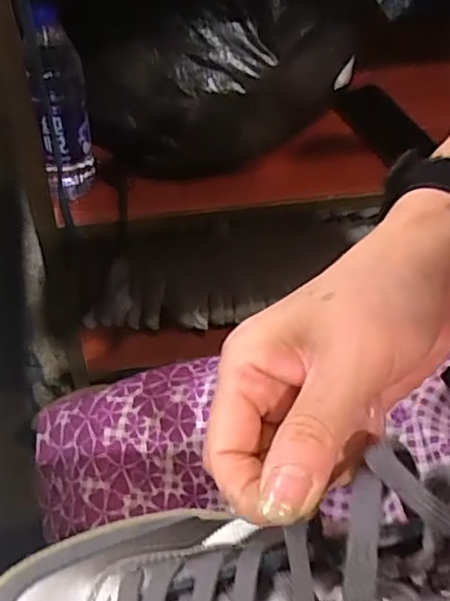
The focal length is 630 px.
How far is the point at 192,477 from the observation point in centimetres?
42.4

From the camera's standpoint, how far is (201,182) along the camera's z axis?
798mm

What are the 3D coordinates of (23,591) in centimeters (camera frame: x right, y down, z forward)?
(-7.3, 10.6, 22.5)

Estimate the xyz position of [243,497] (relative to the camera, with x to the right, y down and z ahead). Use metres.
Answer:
(0.006, 0.064, 0.206)

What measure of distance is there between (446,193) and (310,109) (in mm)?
565

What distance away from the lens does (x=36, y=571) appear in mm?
234

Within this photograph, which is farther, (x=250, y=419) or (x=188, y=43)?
(x=188, y=43)

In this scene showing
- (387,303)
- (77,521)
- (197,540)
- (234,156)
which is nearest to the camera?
(387,303)

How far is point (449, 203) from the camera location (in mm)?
243

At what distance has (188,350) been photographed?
3.552 feet

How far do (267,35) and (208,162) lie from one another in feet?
0.55

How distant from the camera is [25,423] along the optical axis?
1.05m

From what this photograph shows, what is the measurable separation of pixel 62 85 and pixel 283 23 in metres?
0.24

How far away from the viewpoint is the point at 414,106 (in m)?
0.96

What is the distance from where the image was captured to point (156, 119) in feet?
2.35

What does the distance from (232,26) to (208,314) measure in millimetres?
494

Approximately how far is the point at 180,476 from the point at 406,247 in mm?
256

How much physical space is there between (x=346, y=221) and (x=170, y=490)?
30.59 inches

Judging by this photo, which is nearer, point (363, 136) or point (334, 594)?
point (334, 594)

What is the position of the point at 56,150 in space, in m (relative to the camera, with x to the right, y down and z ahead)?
(-0.188, -0.166, 0.695)

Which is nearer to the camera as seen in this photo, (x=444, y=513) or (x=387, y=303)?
(x=444, y=513)

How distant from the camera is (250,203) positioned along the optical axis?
0.79 meters

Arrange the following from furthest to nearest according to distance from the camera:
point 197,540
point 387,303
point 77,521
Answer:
point 77,521
point 197,540
point 387,303
